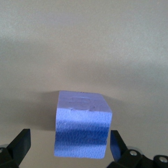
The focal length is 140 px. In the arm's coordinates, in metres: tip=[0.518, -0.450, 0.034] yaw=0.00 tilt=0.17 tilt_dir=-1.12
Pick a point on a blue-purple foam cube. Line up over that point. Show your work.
Blue-purple foam cube: pixel (83, 125)
Going straight down, the gripper lands at: (70, 136)
Error right in the picture ≈ 0.014 m
Error up in the picture ≈ 0.027 m
Picture right, in the arm's axes = (cos(yaw), sin(yaw)) = (cos(0.00), sin(0.00)) = (1.000, 0.000)
Picture up, in the arm's axes = (-sin(yaw), cos(yaw)) = (0.000, 1.000)
Move = error right · picture right + error up · picture up = 0.014 · (1.000, 0.000) + 0.027 · (0.000, 1.000) = (0.014, 0.027) m
Target = tip + move = (0.518, -0.450) + (0.014, 0.027) = (0.532, -0.423) m
Distance to move = √(0.014² + 0.027²) = 0.030 m
Lined up before the move (within 0.02 m)? 0.030 ≥ 0.02, so no
